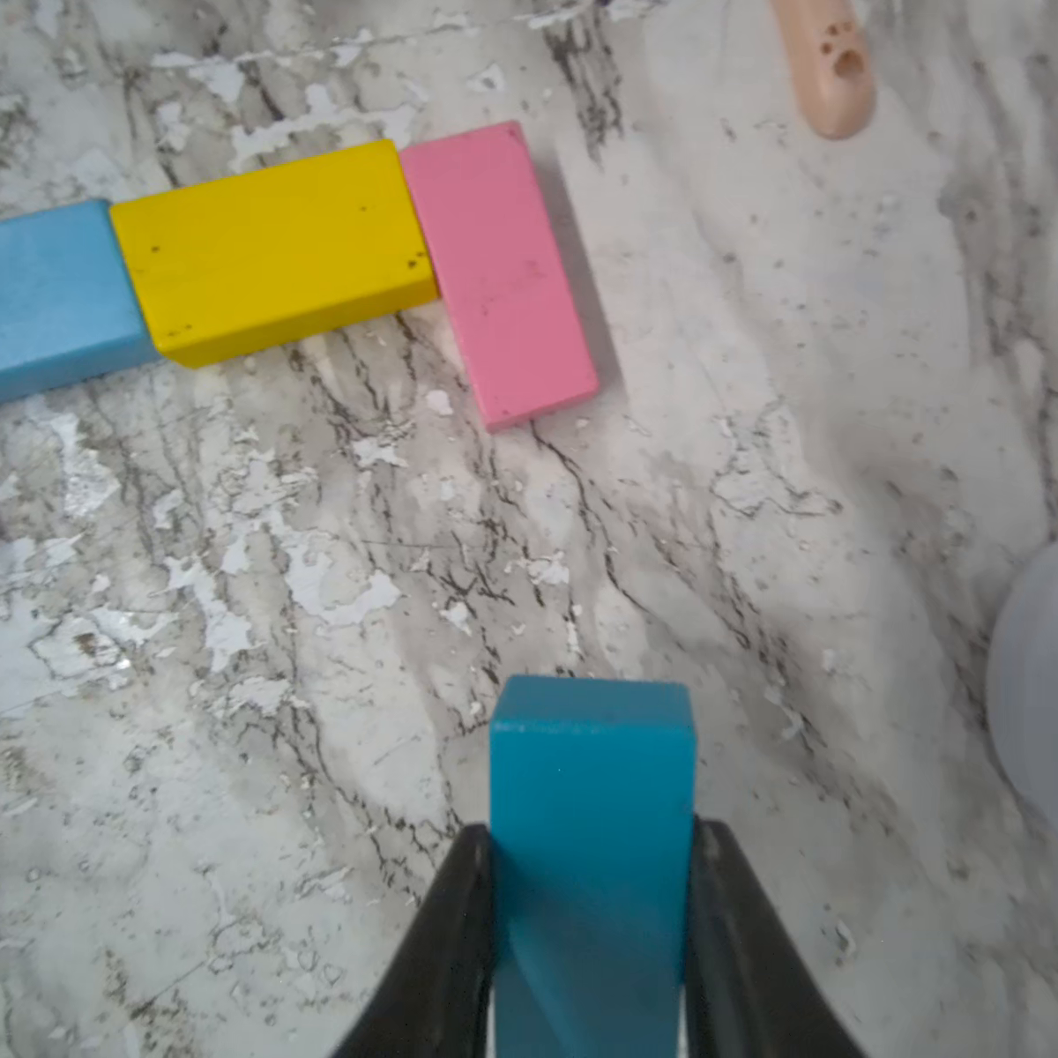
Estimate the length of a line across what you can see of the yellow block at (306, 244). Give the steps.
Physical size ≈ 6.0 cm
Opposite edges: (135, 292), (414, 214)
Apparent size = √((414 − 135)² + (292 − 214)²) = 290 px
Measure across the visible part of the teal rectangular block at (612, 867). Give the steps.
Physical size ≈ 2.7 cm
Opposite edges: (497, 867), (688, 867)
Apparent size = 688 − 497 = 191 px
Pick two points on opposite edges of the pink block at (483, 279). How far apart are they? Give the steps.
Physical size ≈ 2.8 cm
Opposite edges: (441, 292), (559, 257)
Apparent size = √((559 − 441)² + (292 − 257)²) = 123 px
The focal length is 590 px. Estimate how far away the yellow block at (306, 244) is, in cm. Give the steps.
Distance = focal length × physical size ÷ apparent size = 590 × 6.0 ÷ 290 = 12.2 cm
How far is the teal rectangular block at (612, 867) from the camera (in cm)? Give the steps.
Distance = focal length × physical size ÷ apparent size = 590 × 2.7 ÷ 191 = 8.3 cm
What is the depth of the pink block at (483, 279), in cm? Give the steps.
Distance = focal length × physical size ÷ apparent size = 590 × 2.8 ÷ 123 = 13.4 cm
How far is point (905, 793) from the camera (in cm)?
17.3
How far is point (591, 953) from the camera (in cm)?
8.5
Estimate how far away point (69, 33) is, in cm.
13.4
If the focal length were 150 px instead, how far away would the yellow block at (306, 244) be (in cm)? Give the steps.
Distance = focal length × physical size ÷ apparent size = 150 × 6.0 ÷ 290 = 3.1 cm
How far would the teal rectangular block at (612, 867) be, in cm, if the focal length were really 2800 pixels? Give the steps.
Distance = focal length × physical size ÷ apparent size = 2800 × 2.7 ÷ 191 = 39.6 cm
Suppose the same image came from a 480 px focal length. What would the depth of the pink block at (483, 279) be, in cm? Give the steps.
Distance = focal length × physical size ÷ apparent size = 480 × 2.8 ÷ 123 = 10.9 cm
